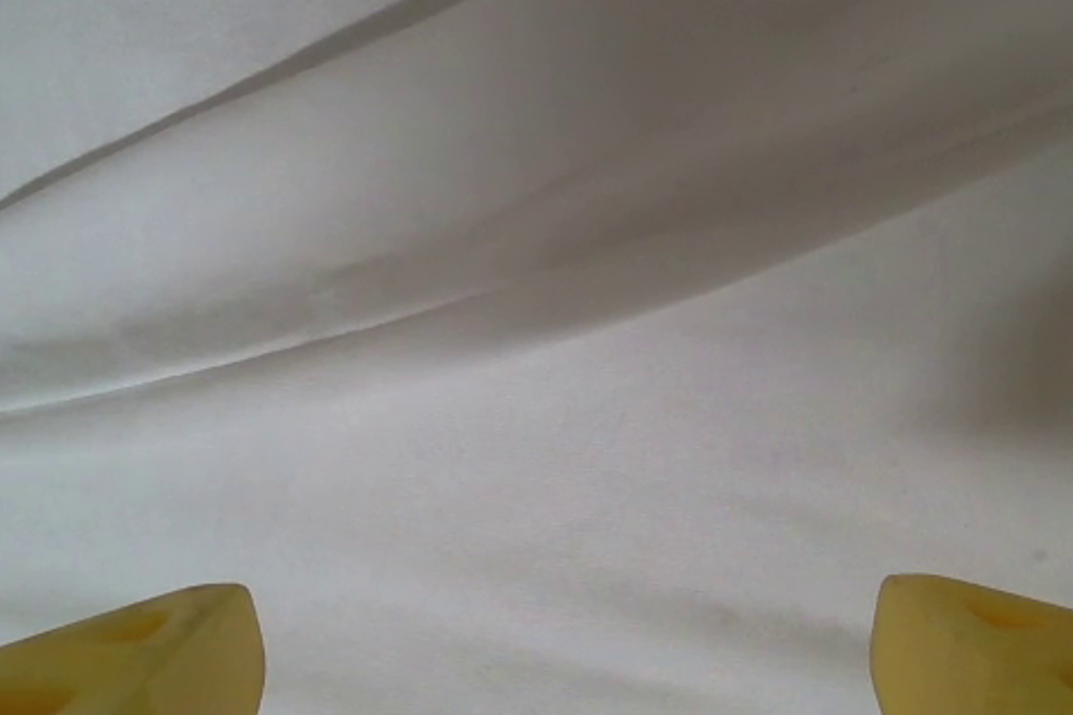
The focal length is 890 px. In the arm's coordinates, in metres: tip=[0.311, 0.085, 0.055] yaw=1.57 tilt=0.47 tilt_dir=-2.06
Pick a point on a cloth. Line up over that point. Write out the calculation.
Cloth: pixel (542, 211)
Going straight down, the gripper lands at: (681, 465)
Error right in the picture ~ -0.021 m
Error up in the picture ~ 0.038 m
Picture right, in the arm's axes = (cos(yaw), sin(yaw)) = (cos(1.57), sin(1.57)) = (0.001, 1.000)
Picture up, in the arm's axes = (-sin(yaw), cos(yaw)) = (-1.000, 0.001)
Move = error right * picture right + error up * picture up = -0.021 * (0.001, 1.000) + 0.038 * (-1.000, 0.001) = (-0.038, -0.021) m
Target = tip + move = (0.311, 0.085) + (-0.038, -0.021) = (0.273, 0.064) m
Length of the move = sqrt((-0.038)**2 + (-0.021)**2) = 0.043 m
Lined up to begin with (within 0.02 m)? 0.043 >= 0.02, so no
